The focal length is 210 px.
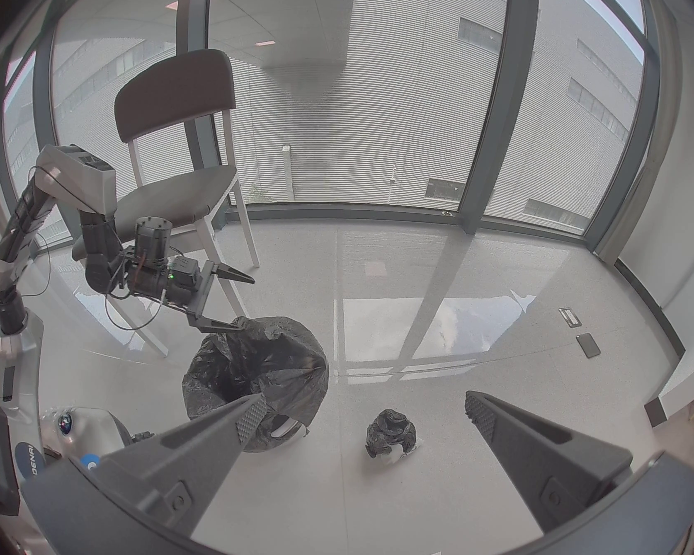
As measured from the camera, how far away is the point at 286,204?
118.0 cm

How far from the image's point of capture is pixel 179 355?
1.878ft

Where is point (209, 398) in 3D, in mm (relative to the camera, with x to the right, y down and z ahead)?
(-229, 194, 289)

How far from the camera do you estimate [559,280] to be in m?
0.895

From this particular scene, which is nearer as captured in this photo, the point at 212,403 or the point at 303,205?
the point at 212,403

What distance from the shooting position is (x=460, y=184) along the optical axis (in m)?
1.134

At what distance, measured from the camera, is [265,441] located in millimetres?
252

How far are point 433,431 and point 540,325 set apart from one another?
0.666m

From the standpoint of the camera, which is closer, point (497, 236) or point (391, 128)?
point (391, 128)

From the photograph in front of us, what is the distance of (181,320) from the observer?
67.0 centimetres

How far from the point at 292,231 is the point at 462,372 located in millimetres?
987

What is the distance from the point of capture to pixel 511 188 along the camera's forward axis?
1.105 metres

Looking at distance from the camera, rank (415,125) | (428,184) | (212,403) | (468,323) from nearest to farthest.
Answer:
(212,403), (468,323), (415,125), (428,184)

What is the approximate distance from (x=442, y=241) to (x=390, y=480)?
1.072 m

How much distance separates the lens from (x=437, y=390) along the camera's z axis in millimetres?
524

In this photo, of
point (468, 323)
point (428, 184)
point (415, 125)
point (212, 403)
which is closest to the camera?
point (212, 403)

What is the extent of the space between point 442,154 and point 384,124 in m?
0.363

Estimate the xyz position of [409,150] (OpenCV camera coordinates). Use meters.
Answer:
(0.321, -0.682, 1.023)

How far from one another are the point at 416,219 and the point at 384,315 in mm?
727

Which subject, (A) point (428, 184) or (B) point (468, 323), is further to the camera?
(A) point (428, 184)

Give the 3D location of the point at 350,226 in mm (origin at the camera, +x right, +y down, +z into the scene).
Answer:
(17, -275, 1146)

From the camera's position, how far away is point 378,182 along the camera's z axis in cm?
114.1

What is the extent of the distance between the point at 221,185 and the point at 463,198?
1273 mm
